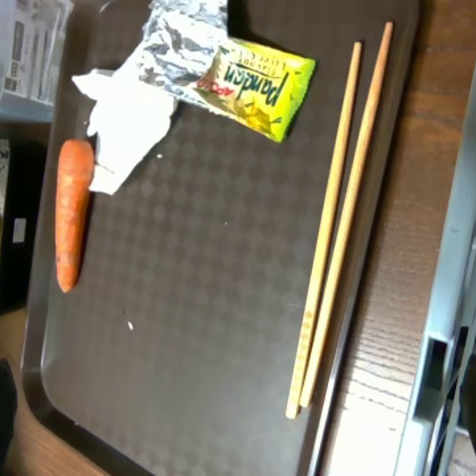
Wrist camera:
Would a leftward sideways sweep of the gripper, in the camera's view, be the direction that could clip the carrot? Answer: yes
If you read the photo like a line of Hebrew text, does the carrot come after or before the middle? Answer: after
